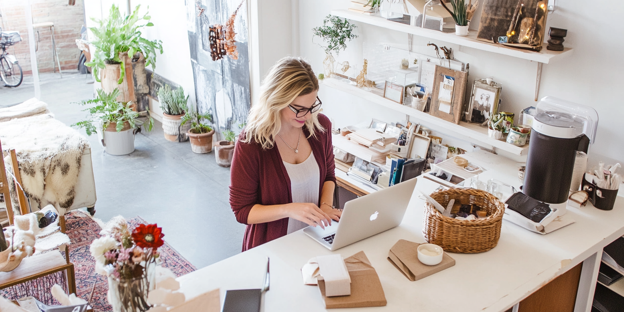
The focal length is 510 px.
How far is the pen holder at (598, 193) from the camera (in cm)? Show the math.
Opposite edges: (581, 184), (614, 202)
Real span ≈ 17.6 cm
Apparent span = √((614 - 581)² + (202 - 184)²) = 38 px
Depth = focal length · real span / apparent span = 510 · 17.6 / 38 = 236.2 cm
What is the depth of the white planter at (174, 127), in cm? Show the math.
Opposite edges: (175, 115), (175, 141)
Real span ≈ 29.7 cm
Apparent span = 141 - 115 = 26 px
Depth = focal length · real span / apparent span = 510 · 29.7 / 26 = 582.6 cm
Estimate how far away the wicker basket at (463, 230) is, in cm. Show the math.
Opposite edges: (423, 219), (502, 219)
Real span ≈ 30.7 cm
Apparent span = 502 - 423 = 79 px
Depth = focal length · real span / apparent span = 510 · 30.7 / 79 = 198.2 cm
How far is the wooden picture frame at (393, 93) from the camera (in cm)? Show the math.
Opposite edges: (384, 89), (403, 95)
Real span ≈ 13.1 cm
Apparent span = √((403 - 384)² + (95 - 89)²) = 20 px
Depth = focal length · real span / apparent span = 510 · 13.1 / 20 = 334.1 cm
